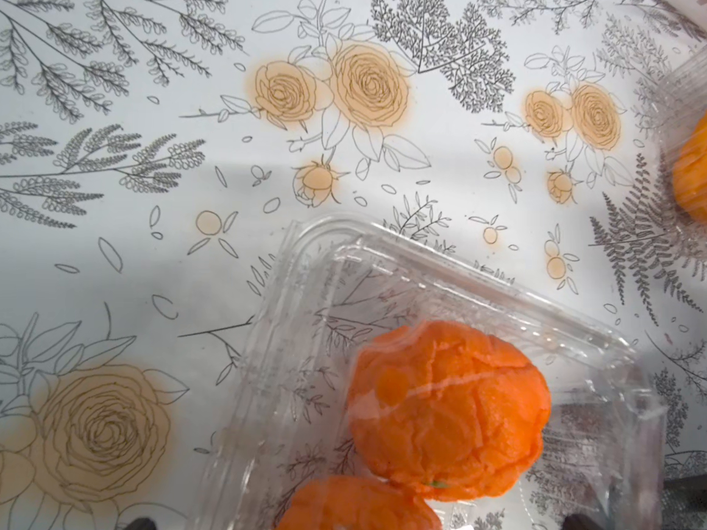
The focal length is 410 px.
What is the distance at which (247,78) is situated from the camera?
17.9 cm

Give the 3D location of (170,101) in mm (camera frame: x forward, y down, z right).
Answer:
(165, -59, -71)

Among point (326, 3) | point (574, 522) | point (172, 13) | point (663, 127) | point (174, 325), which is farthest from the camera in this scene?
point (663, 127)

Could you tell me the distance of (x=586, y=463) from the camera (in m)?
0.196

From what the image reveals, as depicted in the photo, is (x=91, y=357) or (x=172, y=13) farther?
(x=172, y=13)

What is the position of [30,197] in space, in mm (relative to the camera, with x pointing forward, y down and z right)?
(141, -21, -109)

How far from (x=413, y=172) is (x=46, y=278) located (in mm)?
151

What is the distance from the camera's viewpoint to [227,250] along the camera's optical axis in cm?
16.0

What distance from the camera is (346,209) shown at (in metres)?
0.181

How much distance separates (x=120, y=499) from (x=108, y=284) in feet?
0.221

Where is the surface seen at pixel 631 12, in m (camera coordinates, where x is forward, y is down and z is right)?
(0.287, -0.155, 0.185)

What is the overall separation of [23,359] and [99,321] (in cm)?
2.4

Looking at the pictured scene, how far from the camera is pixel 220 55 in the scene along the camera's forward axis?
17.6 centimetres

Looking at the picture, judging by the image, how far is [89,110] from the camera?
0.505 ft

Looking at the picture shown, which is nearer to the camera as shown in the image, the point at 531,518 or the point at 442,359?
the point at 442,359

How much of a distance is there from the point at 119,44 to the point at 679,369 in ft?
1.035

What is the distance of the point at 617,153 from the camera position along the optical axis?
0.252 metres

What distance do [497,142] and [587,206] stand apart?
65mm

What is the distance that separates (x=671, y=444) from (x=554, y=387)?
0.086m

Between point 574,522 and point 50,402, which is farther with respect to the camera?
point 50,402

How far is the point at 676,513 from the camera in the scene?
0.672ft

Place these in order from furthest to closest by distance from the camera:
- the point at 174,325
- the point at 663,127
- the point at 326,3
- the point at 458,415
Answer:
the point at 663,127 → the point at 326,3 → the point at 174,325 → the point at 458,415

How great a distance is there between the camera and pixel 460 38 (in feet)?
0.741
